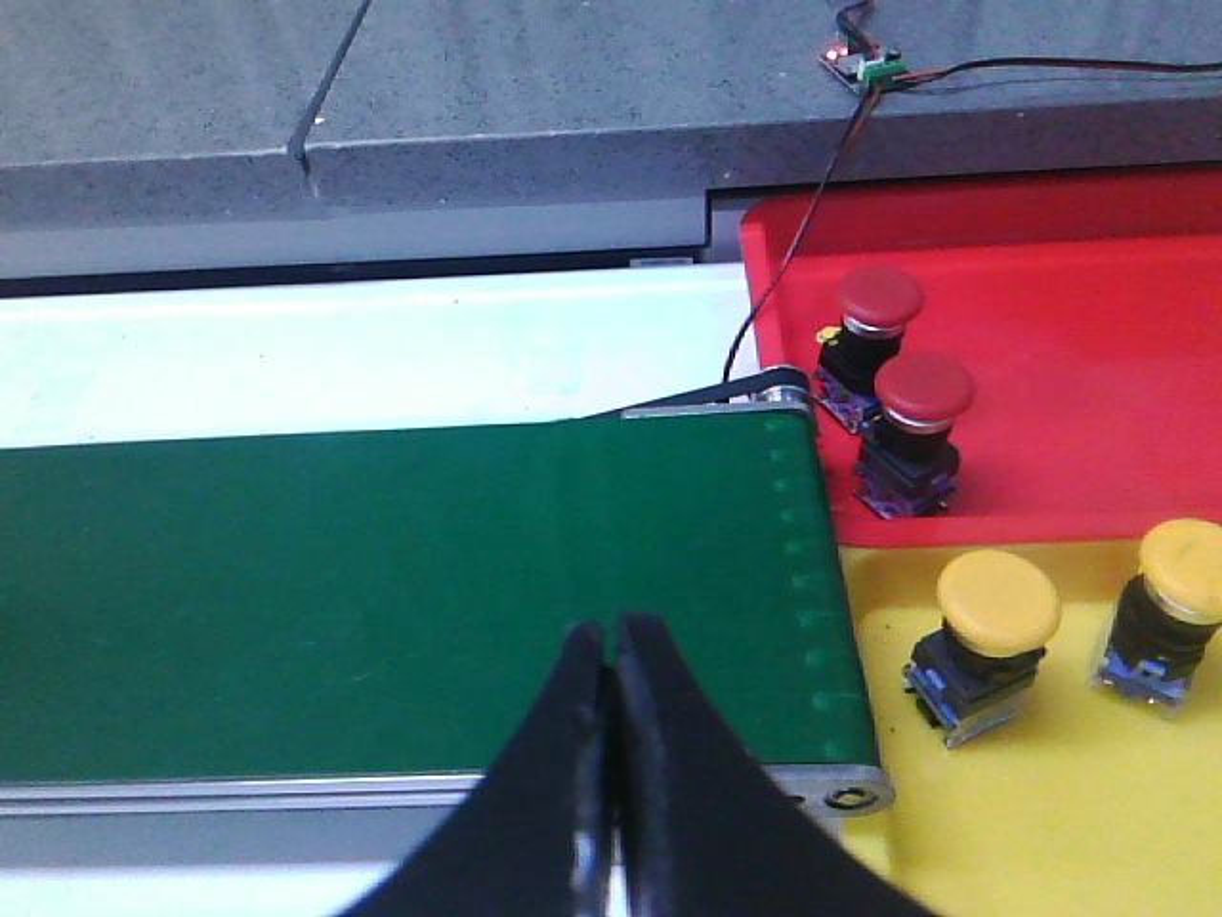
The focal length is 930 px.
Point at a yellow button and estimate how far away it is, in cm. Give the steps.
Position in the image: (999, 602)
Endpoints: (945, 619), (1050, 584)
Span in pixels = sqrt((1050 - 945)**2 + (619 - 584)**2) = 111 px
True span ~ 3.6 cm
Distance = focal length * true span / span in pixels = 930 * 3.6 / 111 = 30.2 cm
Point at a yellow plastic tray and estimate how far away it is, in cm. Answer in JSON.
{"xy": [1083, 807], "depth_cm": 32.6}
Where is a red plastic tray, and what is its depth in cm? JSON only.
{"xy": [1072, 285], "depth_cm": 51.4}
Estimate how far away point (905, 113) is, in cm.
48.2
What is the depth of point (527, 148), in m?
0.502
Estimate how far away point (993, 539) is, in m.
0.370
